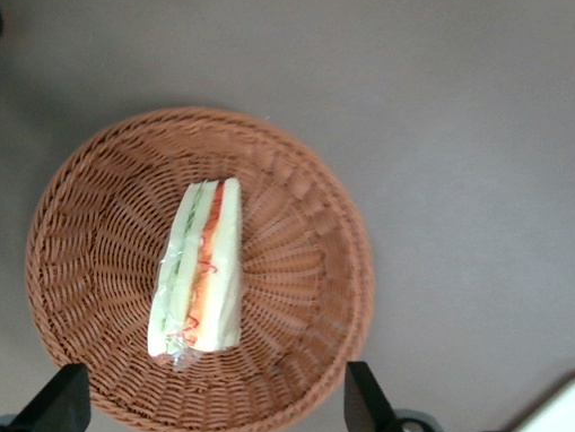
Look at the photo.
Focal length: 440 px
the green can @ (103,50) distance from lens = no green can visible
basket (x, y) = (90,232)
point (189,253) range from camera = 34.0 cm
